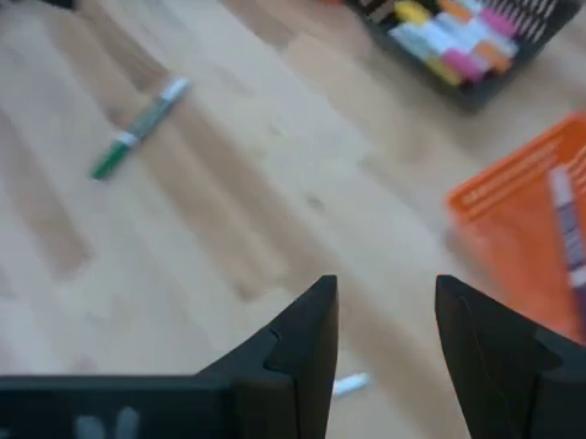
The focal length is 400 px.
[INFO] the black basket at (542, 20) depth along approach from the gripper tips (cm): 25.8
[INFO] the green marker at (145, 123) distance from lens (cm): 40.8
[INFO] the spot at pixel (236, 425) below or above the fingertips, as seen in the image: below
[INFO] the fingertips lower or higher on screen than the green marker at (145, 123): lower
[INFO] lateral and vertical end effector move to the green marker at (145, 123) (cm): 22.0 left; 0.5 up
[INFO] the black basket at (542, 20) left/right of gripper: right
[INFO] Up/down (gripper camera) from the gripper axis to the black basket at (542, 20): up
